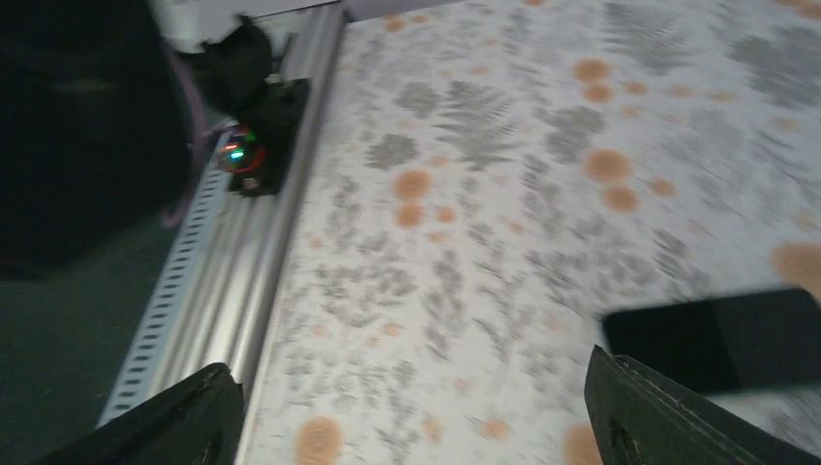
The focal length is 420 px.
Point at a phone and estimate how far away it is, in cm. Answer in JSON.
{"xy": [737, 343], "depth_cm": 28.9}
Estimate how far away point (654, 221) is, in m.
0.36
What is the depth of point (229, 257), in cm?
44.6
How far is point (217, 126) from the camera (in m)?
0.58
